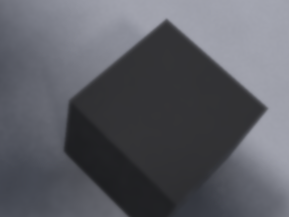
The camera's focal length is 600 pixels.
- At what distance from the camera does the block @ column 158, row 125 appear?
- 0.105 metres
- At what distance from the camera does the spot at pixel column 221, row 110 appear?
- 0.108 metres
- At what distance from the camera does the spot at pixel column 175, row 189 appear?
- 0.101 metres
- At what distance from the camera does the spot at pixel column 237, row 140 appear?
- 0.106 metres
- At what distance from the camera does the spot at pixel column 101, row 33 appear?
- 0.141 metres
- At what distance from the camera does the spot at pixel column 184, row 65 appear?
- 0.111 metres
